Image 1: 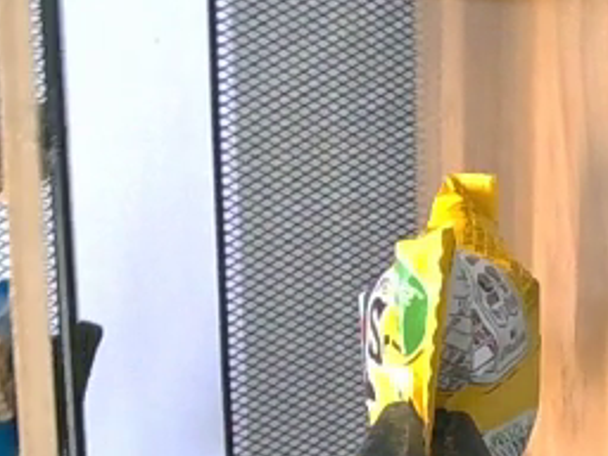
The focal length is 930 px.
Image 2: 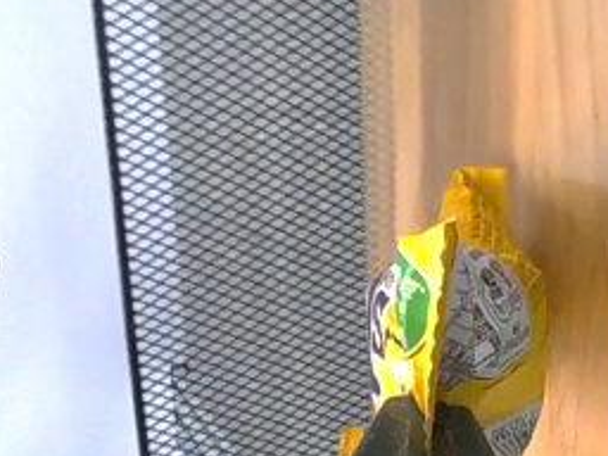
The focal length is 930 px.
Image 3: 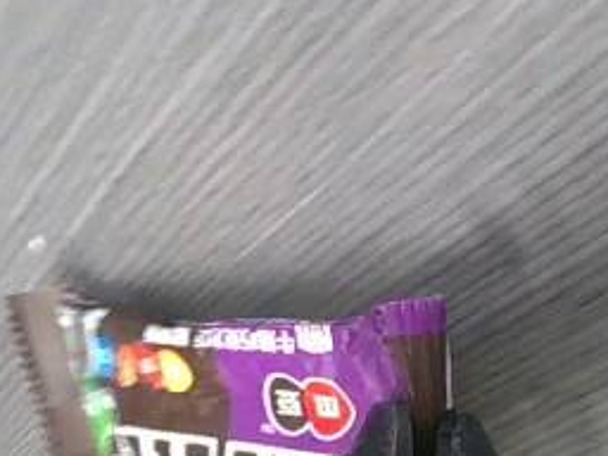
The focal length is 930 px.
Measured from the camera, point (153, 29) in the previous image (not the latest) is 29 inches away.
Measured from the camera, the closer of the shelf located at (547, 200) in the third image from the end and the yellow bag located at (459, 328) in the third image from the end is the yellow bag.
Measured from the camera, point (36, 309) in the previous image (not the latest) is 32 inches away.
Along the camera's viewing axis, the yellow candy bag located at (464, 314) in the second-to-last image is 6 inches out.
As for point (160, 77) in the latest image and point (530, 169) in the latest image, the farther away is point (160, 77) in the latest image.
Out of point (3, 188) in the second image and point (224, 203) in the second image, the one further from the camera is point (3, 188) in the second image.
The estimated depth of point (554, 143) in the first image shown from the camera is 11 inches.
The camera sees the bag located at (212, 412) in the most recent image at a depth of 7 inches.
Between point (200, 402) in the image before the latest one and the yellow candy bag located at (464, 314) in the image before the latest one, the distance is 24 inches.
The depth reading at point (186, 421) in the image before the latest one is 31 inches.
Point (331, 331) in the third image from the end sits 22 inches from the camera.
